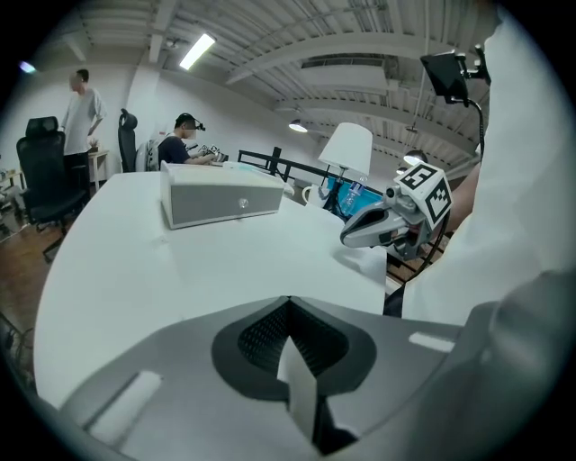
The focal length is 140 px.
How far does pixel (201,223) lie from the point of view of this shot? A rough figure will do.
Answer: 21 cm
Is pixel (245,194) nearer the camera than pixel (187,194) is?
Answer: nope
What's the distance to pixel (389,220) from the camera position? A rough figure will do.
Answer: 18 cm
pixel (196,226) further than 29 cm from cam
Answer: nope
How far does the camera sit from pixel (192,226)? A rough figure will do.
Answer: 20 cm
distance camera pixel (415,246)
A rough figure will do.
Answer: 19 cm
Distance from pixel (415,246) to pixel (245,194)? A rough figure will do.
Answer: 33 cm
